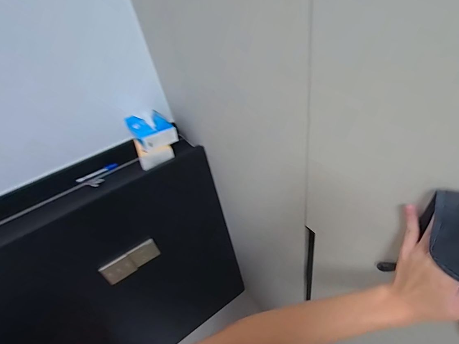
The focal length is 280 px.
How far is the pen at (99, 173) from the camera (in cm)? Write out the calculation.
Edges: (77, 182), (117, 164)
Real size across the line of sight ≈ 13.8 cm
Size in pixels = √((117 − 77)² + (182 − 164)²) = 44 px
Distance from the camera = focal length × real size / size in pixels = 280 × 13.8 / 44 = 87.8 cm
